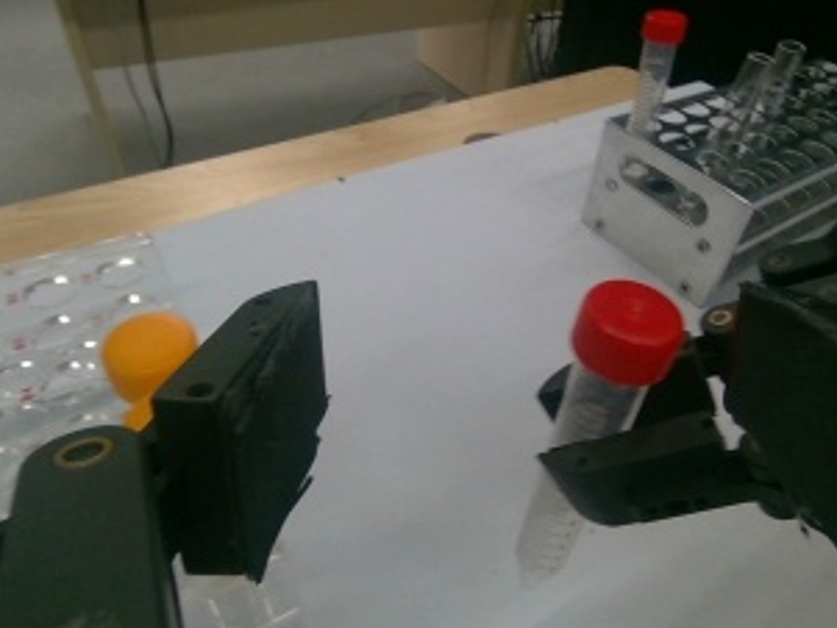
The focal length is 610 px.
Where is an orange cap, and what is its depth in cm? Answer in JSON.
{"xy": [151, 343], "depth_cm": 13.8}
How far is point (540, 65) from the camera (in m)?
1.92
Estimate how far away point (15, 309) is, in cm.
21.2
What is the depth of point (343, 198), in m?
0.40
